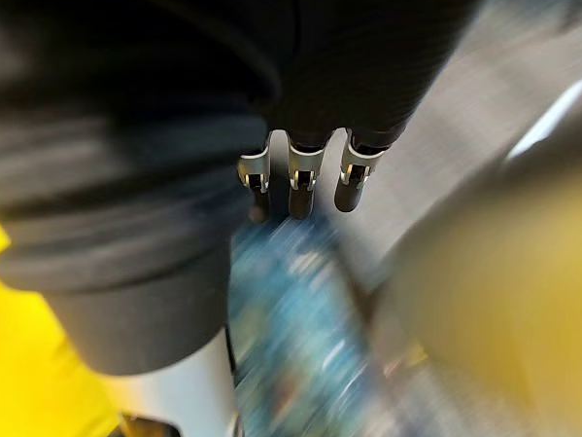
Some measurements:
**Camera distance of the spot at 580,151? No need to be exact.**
approximately 17 centimeters

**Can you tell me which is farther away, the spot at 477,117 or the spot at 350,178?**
the spot at 477,117

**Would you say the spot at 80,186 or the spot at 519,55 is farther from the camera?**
the spot at 519,55

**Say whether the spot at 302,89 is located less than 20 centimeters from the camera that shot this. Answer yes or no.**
yes

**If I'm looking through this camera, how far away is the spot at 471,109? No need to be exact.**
approximately 60 centimeters

